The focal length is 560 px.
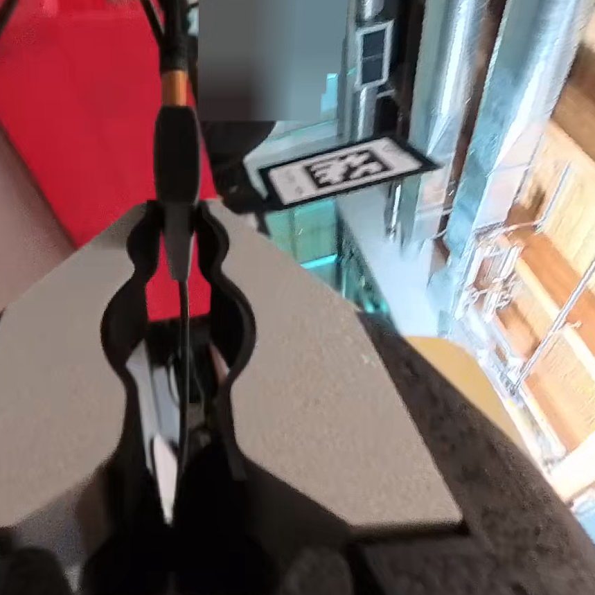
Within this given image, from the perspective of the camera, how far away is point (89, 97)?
0.26 meters

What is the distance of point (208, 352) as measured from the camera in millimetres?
700

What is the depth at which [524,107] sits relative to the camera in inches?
149.30

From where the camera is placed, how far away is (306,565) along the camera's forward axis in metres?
0.06

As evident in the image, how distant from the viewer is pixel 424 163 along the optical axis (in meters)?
1.11

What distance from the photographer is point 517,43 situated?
3576 mm
